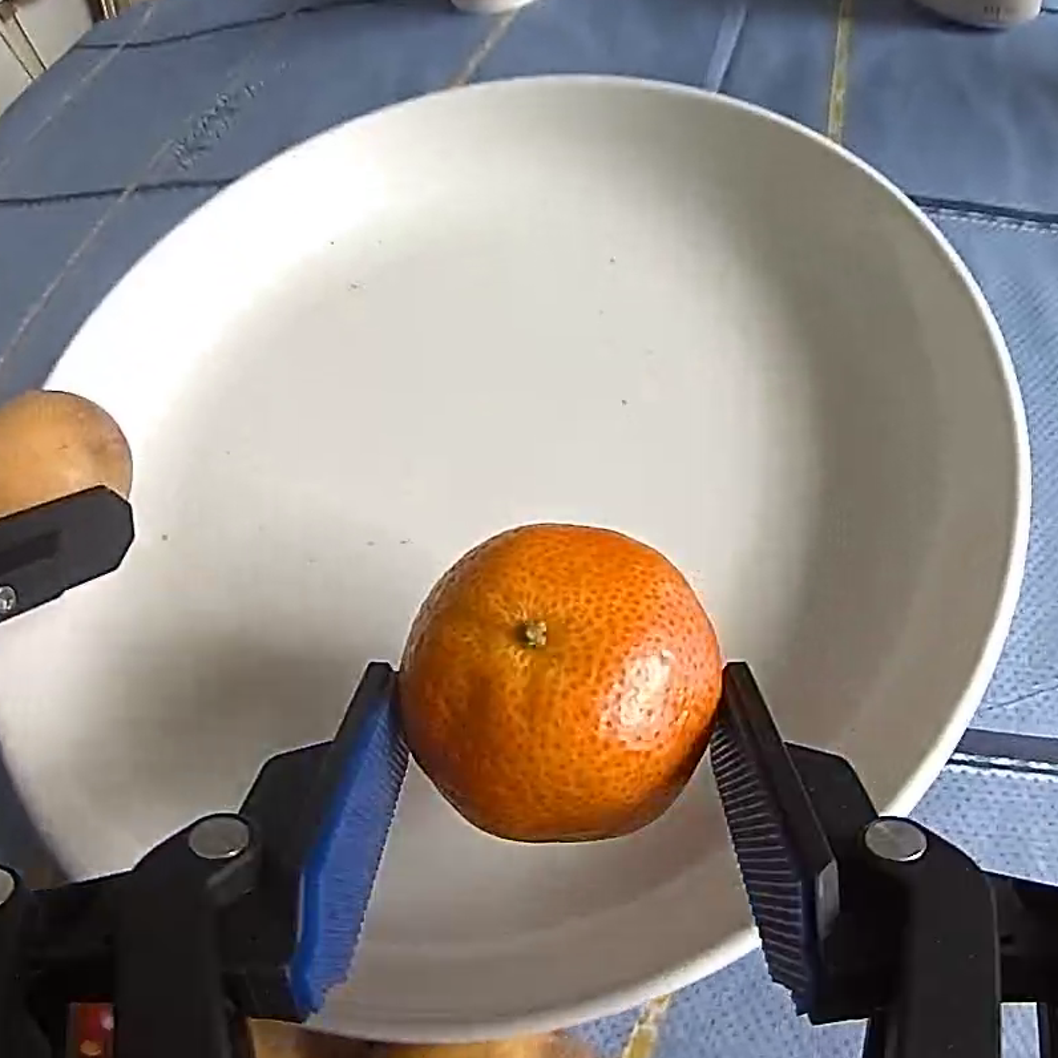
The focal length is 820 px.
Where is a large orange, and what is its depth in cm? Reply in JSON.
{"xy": [560, 659], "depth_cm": 9.9}
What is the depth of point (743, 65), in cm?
28.5
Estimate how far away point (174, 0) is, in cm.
47.6
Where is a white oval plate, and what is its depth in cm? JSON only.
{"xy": [649, 311], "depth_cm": 21.5}
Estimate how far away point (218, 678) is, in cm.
18.1
